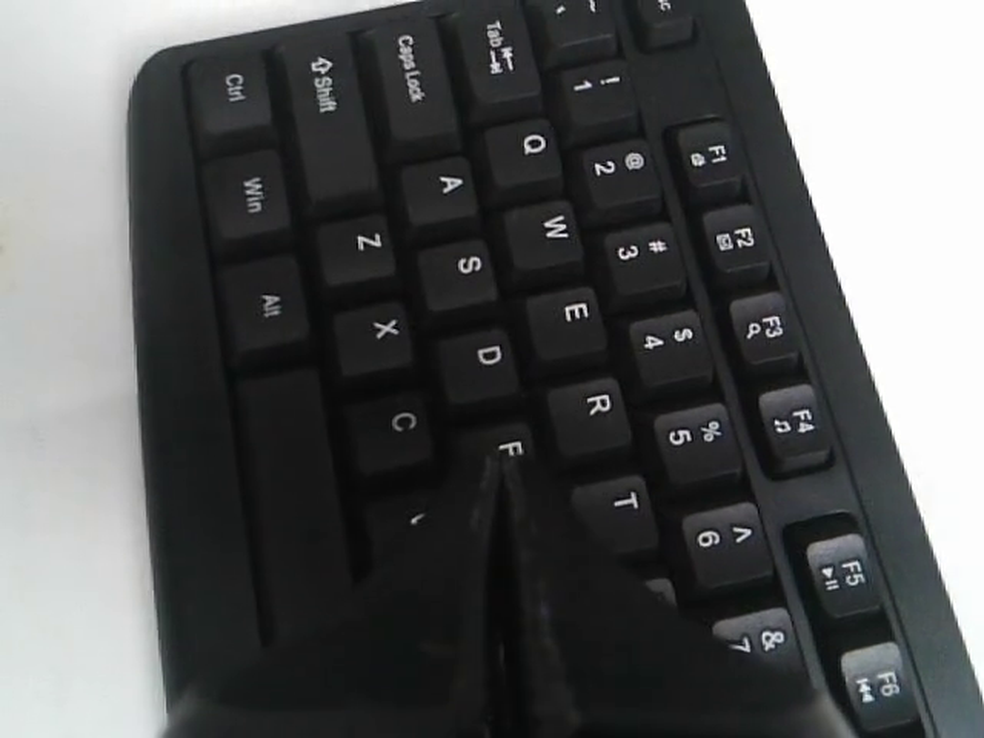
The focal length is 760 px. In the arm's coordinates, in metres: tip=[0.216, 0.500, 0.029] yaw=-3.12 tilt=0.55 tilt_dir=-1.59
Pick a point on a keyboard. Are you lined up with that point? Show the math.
Keyboard: pixel (442, 231)
Where the gripper would land: (494, 542)
Error right in the image ≈ -0.012 m
Error up in the image ≈ 0.060 m
Image right, in the arm's axes = (cos(yaw), sin(yaw)) = (cos(-3.12), sin(-3.12)) = (-1.000, -0.022)
Image up, in the arm's axes = (-sin(yaw), cos(yaw)) = (0.022, -1.000)
Move = error right × image right + error up × image up = -0.012 × (-1.000, -0.022) + 0.060 × (0.022, -1.000) = (0.013, -0.060) m
Goal = tip + move = (0.216, 0.500) + (0.013, -0.060) = (0.229, 0.440) m
Length of the move = √(0.013² + (-0.060)²) = 0.061 m
Lined up (within 0.02 m)? 0.061 ≥ 0.02, so no
